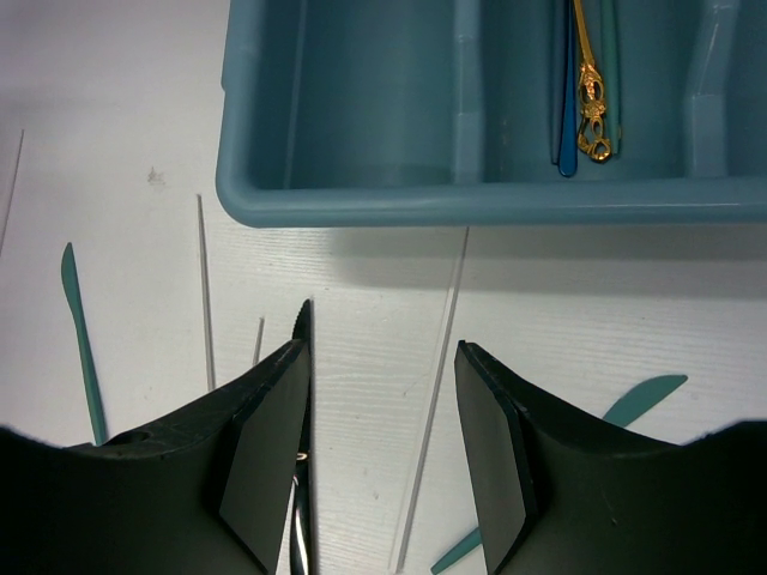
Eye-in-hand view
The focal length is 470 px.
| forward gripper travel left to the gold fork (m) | 0.175 |
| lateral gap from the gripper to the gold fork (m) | 0.130 to the right |
